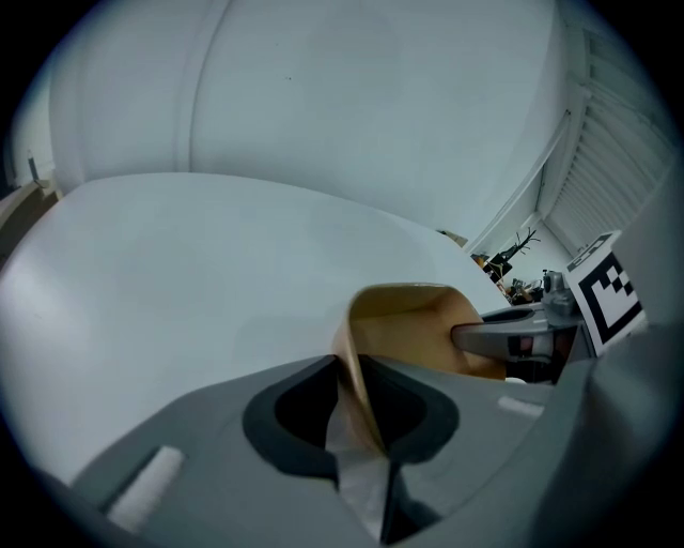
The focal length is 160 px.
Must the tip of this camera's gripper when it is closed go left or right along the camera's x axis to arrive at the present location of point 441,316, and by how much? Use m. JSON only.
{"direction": "right", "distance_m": 0.102}

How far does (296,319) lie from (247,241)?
11.2cm

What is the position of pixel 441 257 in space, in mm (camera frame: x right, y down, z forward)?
(256, -52, 386)

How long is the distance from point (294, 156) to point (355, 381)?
42.1 cm

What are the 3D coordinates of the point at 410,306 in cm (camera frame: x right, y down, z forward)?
(6.6, 3.0, 15.3)

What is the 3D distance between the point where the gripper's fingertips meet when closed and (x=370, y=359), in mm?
17

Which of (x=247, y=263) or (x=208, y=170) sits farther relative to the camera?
(x=208, y=170)

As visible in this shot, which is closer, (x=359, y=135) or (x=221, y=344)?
(x=221, y=344)

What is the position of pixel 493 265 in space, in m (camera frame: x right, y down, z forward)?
(2.469, -0.186, 2.119)

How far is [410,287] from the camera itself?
13.8 cm

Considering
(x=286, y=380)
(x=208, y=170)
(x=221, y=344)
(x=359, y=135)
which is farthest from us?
(x=359, y=135)

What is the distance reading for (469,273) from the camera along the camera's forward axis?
41.1 cm

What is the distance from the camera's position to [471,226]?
3.252 ft

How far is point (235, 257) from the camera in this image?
14.8 cm

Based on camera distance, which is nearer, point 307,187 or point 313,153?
point 313,153

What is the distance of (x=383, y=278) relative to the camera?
0.224 m

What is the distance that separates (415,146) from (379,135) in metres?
0.135

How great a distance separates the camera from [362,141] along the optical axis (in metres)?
0.334

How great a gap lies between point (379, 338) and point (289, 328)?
0.262 ft

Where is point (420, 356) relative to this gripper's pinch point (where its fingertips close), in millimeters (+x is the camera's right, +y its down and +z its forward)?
(67, 25, 31)

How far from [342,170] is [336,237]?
257 millimetres

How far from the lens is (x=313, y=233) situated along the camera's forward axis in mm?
230

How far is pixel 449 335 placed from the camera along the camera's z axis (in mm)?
156

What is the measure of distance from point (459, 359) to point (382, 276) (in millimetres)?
143

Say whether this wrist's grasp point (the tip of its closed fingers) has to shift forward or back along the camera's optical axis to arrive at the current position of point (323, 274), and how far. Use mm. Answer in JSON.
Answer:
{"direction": "forward", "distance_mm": 74}

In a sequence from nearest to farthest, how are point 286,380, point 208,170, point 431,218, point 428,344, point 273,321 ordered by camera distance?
point 286,380, point 273,321, point 428,344, point 208,170, point 431,218

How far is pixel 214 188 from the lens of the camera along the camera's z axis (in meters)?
0.207
